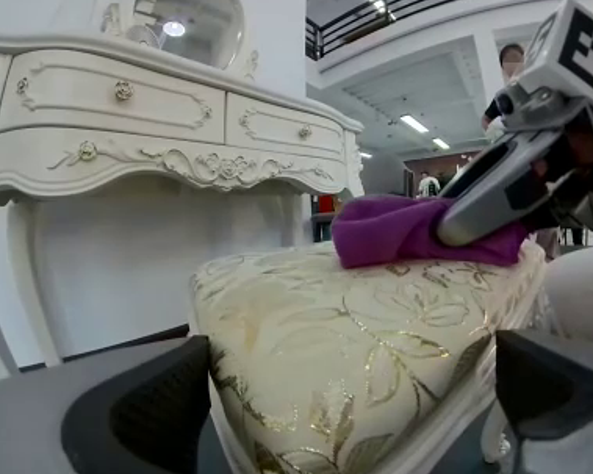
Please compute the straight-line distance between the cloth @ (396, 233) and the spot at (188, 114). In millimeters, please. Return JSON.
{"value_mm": 449}

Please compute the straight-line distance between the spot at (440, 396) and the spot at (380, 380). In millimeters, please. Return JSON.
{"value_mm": 27}

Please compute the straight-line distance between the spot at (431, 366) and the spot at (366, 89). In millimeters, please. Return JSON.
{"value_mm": 4606}

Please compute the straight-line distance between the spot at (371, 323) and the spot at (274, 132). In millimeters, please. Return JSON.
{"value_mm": 545}

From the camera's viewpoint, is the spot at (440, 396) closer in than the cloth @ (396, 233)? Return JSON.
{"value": true}

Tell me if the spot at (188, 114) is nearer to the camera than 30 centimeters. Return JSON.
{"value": false}

